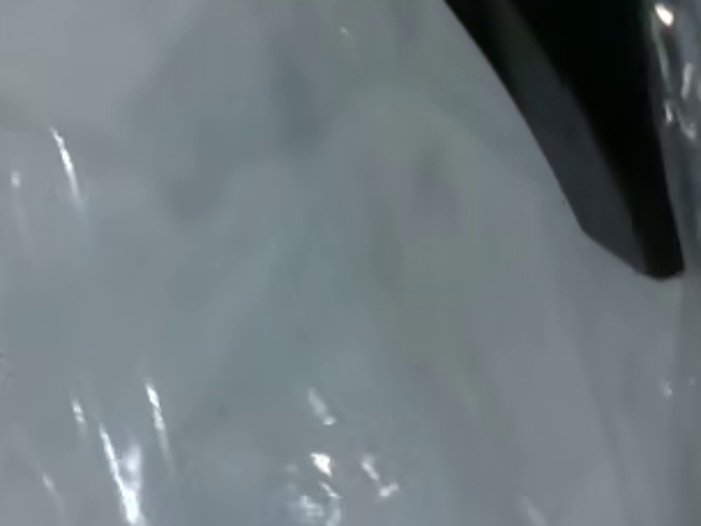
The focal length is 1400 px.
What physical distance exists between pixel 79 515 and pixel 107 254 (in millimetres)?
55

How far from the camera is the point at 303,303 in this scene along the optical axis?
283mm

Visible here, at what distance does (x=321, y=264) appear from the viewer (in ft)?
0.933

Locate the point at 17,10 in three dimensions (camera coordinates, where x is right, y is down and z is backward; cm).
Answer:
(-7.3, -5.5, -30.6)

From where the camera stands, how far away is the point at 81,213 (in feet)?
0.969

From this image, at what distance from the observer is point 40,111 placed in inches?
11.84

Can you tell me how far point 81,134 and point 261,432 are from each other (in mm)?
77

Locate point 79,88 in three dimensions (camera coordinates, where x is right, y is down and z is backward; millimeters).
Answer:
(-58, -38, -301)

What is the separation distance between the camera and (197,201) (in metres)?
0.294

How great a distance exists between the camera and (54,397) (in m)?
0.285

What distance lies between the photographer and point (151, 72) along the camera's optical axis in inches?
11.83

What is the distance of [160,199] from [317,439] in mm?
62

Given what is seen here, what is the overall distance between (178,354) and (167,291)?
14mm

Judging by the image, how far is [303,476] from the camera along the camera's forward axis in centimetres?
27.3

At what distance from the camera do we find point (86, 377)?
11.24 inches

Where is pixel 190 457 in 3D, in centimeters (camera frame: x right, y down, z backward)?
(-3.2, 3.9, -27.7)
